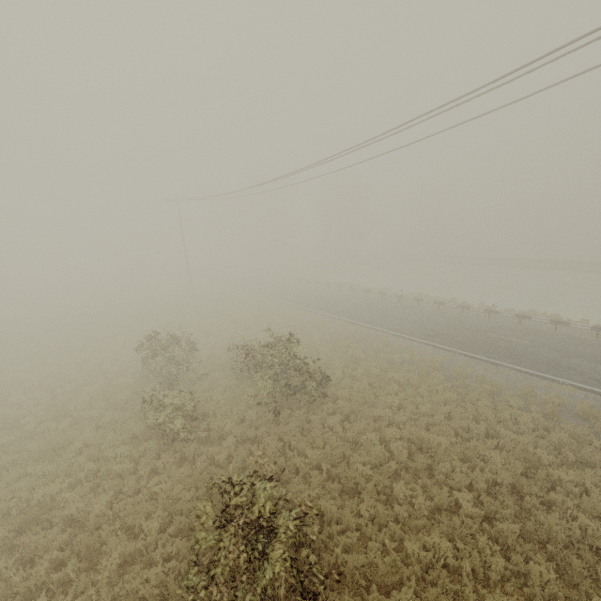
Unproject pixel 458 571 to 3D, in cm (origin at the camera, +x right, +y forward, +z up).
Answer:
(367, 697, -628)

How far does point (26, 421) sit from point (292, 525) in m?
13.8

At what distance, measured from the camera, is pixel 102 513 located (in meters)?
8.67

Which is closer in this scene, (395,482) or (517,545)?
(517,545)

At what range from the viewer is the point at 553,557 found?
283 inches

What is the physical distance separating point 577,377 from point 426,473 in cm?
1027

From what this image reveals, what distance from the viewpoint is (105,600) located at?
21.9ft

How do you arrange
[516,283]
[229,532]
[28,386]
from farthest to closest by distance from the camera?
1. [516,283]
2. [28,386]
3. [229,532]

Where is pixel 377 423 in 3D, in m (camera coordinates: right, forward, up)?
(3.03, 11.89, -4.89)

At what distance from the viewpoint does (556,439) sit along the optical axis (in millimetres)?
10219

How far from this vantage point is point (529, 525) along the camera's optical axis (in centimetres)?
742

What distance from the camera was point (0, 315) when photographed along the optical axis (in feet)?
106

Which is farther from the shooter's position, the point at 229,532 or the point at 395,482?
the point at 395,482

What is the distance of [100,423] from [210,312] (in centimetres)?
1637

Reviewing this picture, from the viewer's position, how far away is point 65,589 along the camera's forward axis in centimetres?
711

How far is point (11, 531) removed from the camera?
8.46 m

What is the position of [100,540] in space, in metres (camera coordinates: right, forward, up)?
(-5.34, 8.04, -6.42)

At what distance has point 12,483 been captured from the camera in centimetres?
991

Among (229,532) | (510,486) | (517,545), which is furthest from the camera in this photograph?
(510,486)

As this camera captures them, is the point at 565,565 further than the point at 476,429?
No
